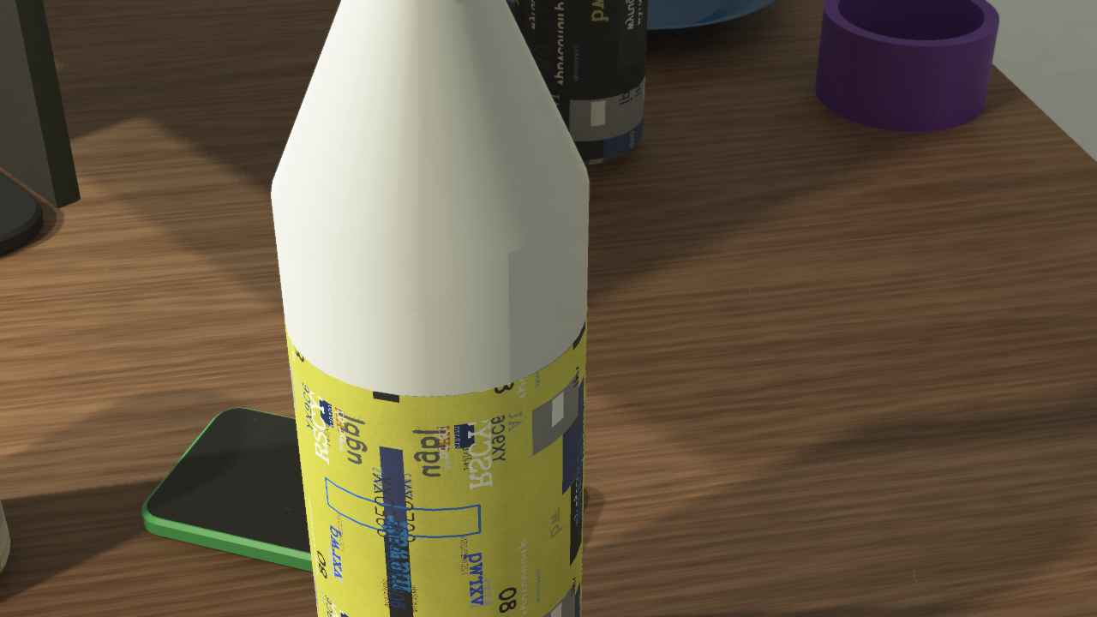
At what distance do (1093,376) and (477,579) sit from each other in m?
0.331

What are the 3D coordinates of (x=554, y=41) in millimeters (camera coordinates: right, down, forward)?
(3, -126, 726)

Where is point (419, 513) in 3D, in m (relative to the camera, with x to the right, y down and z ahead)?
(-0.032, 0.050, 0.376)

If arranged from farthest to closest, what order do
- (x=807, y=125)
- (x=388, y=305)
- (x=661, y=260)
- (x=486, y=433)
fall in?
(x=807, y=125) > (x=661, y=260) > (x=486, y=433) > (x=388, y=305)

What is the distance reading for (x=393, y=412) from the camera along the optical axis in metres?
0.360

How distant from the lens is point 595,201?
73.5 cm

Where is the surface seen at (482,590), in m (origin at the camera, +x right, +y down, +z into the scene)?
(-0.017, 0.072, 0.393)

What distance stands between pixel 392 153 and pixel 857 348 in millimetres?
346

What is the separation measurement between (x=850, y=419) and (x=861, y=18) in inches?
12.93

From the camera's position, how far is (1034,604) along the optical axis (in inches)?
20.09

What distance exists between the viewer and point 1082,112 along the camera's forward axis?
2.869 meters

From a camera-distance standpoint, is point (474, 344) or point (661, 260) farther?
point (661, 260)

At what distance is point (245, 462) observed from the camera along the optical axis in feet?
1.832

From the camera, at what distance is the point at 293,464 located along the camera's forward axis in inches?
21.94

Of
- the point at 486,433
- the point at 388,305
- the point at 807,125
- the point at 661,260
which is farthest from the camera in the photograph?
the point at 807,125

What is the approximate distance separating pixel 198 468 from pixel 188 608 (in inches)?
2.49

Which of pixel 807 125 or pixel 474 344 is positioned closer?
pixel 474 344

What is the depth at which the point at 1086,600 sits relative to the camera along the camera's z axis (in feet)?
1.680

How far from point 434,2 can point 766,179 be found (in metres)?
0.448

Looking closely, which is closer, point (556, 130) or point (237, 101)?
point (556, 130)

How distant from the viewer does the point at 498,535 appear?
38.4 cm

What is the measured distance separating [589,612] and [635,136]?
12.70 inches

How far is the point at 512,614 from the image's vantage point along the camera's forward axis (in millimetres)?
402
